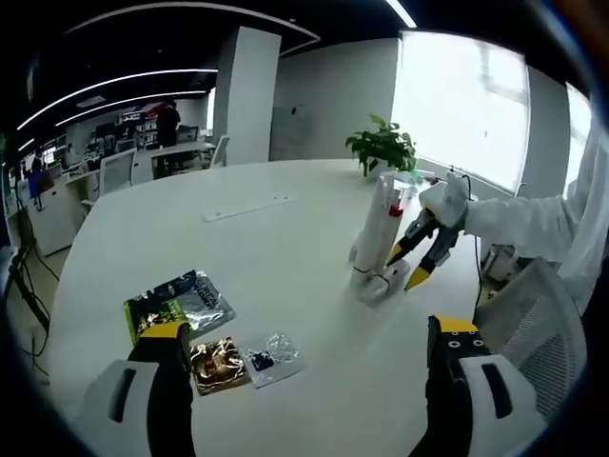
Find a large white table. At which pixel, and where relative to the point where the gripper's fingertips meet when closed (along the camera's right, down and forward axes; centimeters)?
[267, 237], offset (-8.4, -3.0, 30.4)

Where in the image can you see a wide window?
[461, 100]

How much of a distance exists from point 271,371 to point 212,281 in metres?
0.177

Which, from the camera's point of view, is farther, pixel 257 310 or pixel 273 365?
pixel 257 310

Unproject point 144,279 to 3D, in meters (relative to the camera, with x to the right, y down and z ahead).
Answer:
(-0.287, 0.090, 0.257)

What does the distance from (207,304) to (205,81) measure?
6372 mm

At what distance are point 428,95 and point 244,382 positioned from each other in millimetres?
2862

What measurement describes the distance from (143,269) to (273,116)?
13.452 feet

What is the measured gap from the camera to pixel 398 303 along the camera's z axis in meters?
0.290

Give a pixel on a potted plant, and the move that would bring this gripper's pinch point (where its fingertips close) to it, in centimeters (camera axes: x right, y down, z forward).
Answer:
(383, 148), offset (38.1, -45.4, 79.1)

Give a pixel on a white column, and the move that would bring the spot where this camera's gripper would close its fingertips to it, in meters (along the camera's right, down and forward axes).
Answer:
(245, 94), offset (-0.902, -1.985, 2.244)

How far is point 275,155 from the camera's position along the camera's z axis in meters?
3.874

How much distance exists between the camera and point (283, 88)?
3253 mm

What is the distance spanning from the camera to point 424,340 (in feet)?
0.728

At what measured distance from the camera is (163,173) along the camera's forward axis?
253.6 centimetres

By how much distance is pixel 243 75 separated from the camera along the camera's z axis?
7.143 feet

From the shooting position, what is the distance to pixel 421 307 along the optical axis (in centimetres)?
28.1

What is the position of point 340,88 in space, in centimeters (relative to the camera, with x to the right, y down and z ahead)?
(48.6, -212.5, 250.8)

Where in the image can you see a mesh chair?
(538,333)

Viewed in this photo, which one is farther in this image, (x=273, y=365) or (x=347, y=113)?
(x=347, y=113)

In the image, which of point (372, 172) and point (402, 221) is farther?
point (372, 172)

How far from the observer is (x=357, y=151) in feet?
3.349
